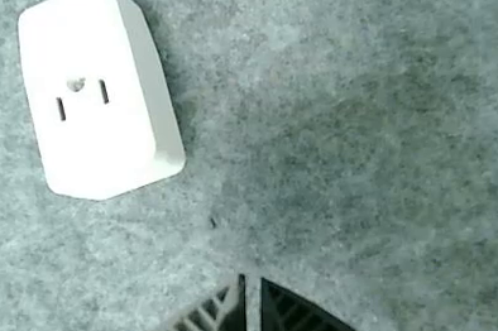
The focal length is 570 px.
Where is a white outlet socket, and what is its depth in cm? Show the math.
Position in the image: (96, 95)
Opposite edges: (28, 97), (159, 63)
Size in the image = sqrt((159 - 28)^2 + (97 - 63)^2) = 135 px
True size ≈ 3.2 cm
Depth = focal length * true size / size in the image = 570 * 3.2 / 135 = 13.5 cm
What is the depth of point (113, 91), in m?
0.13
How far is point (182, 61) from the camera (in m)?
0.15
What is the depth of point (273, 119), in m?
0.15
